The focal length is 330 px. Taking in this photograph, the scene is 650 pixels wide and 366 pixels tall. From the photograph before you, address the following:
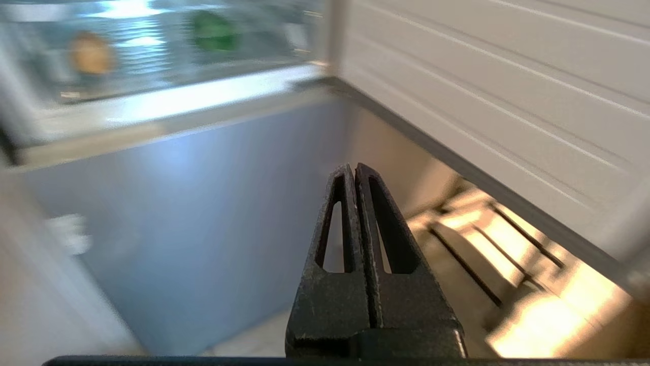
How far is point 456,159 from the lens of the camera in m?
0.475

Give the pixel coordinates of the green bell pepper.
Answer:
(213, 30)

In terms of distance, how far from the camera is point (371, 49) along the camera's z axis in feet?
1.598

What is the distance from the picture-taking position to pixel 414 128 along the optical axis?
0.502 m

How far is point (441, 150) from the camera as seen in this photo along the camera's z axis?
1.592ft
